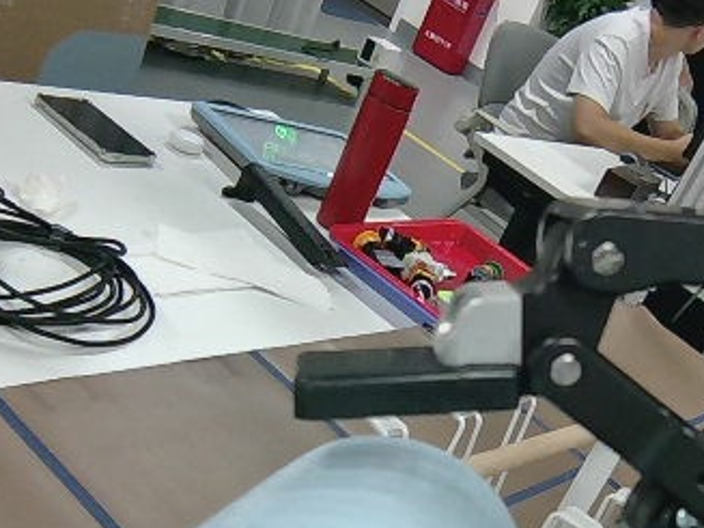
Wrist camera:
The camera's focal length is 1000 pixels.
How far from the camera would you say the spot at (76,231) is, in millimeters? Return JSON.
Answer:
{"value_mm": 1117}
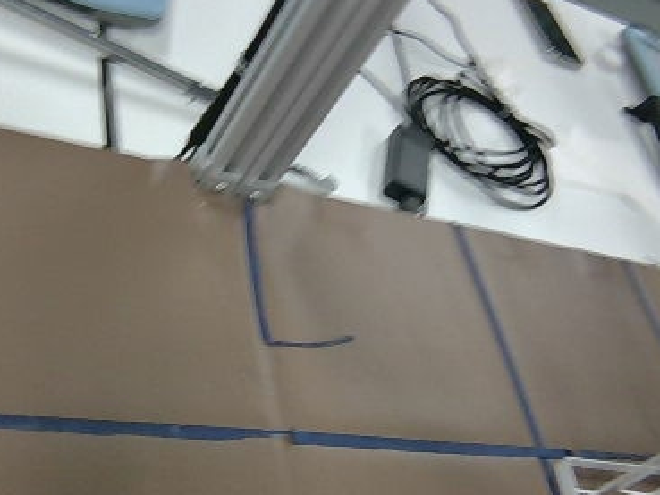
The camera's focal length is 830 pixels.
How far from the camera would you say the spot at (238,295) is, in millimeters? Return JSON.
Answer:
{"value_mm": 629}
